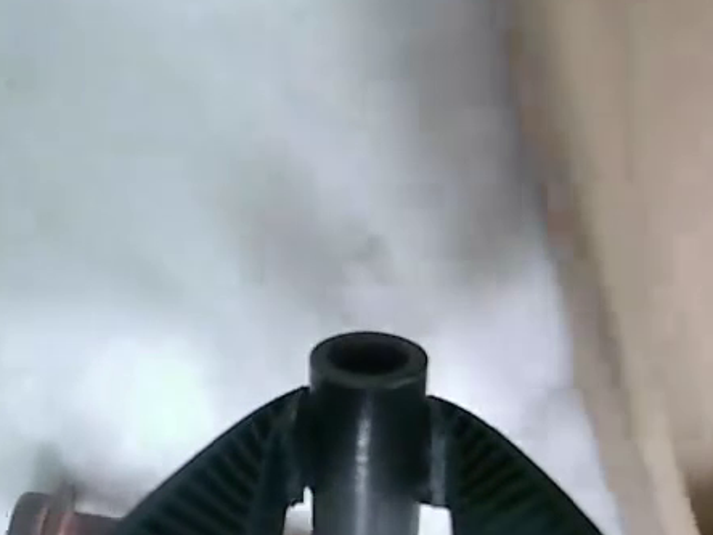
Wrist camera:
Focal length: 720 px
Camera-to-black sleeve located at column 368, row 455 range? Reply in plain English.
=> Along the camera's viewing axis, the black sleeve located at column 368, row 455 is 11.3 centimetres out.
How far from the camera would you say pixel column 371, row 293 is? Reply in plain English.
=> Along the camera's viewing axis, pixel column 371, row 293 is 13.9 centimetres out.
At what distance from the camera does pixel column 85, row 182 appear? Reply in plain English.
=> The range from the camera to pixel column 85, row 182 is 13.1 centimetres.
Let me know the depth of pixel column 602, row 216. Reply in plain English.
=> From where the picture was taken, pixel column 602, row 216 is about 13.5 centimetres away.
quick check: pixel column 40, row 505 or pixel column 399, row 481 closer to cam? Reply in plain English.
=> Looking at pixel column 40, row 505 and pixel column 399, row 481, what sits nearer the lens is pixel column 399, row 481.
